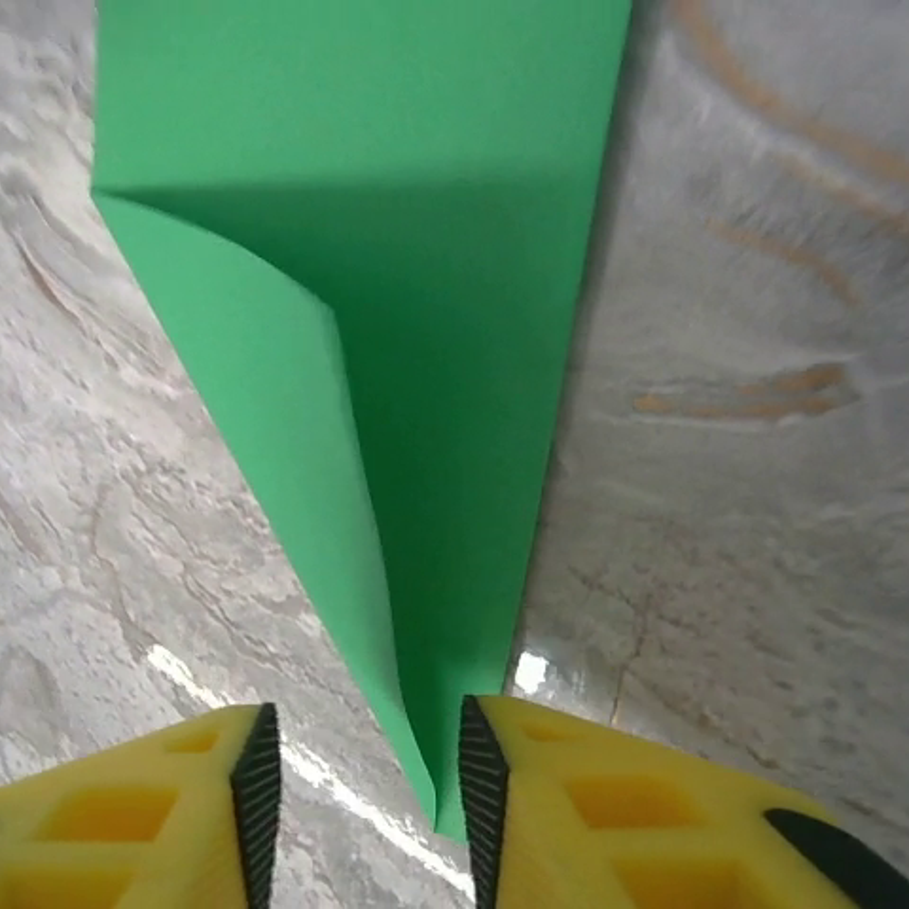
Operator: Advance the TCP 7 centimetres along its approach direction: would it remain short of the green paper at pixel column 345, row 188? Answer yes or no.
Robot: No
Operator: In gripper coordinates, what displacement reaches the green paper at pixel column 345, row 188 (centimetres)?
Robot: Left by 0.3 centimetres / up by 6.1 centimetres / forward by 4.8 centimetres
